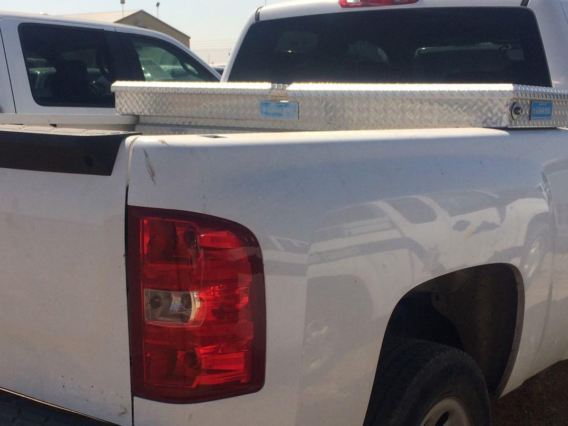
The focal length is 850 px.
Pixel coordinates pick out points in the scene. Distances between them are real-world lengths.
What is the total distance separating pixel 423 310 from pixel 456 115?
0.71 metres

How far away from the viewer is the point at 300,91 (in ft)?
11.4

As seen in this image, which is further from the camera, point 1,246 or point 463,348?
point 463,348

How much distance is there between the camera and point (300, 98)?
3506 mm

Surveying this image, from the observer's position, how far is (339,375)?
213cm

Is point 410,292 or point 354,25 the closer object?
point 410,292

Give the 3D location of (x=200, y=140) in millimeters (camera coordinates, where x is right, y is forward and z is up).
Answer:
(-190, 1935, 163)

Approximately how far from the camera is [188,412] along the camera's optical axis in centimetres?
186

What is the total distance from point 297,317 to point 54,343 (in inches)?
23.0

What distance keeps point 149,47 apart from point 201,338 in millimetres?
5264

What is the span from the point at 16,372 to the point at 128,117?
2.31 m

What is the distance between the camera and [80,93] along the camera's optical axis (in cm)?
616

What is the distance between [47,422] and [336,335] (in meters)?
0.73

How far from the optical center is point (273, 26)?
4399 mm

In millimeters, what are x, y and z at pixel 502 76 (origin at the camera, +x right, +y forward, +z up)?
(923, 3689, 574)

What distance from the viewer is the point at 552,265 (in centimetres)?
311

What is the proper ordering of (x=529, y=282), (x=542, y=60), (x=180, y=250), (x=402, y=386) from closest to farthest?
1. (x=180, y=250)
2. (x=402, y=386)
3. (x=529, y=282)
4. (x=542, y=60)

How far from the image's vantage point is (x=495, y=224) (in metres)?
2.73

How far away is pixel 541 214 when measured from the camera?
2997mm

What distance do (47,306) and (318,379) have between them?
26.7 inches

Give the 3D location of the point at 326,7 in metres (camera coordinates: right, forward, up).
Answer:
(0.20, 4.14, 0.98)

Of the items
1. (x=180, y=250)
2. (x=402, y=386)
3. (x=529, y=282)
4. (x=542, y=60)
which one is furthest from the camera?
(x=542, y=60)
